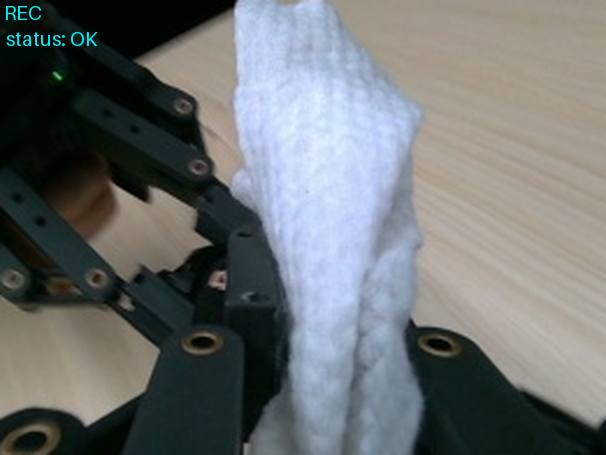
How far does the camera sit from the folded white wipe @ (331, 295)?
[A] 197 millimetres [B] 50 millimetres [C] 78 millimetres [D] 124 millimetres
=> [C]
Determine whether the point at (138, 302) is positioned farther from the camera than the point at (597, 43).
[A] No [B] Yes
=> [A]
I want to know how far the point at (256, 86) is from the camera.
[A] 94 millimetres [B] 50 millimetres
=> [A]
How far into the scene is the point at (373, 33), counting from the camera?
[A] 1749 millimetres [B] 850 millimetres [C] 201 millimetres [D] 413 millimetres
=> [D]
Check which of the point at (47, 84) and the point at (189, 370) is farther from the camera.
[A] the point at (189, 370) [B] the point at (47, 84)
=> [B]
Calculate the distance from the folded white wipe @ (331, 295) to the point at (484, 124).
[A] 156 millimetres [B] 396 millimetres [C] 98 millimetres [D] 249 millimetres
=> [D]
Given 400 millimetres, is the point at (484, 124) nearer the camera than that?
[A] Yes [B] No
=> [A]
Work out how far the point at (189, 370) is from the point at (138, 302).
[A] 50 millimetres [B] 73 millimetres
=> [B]
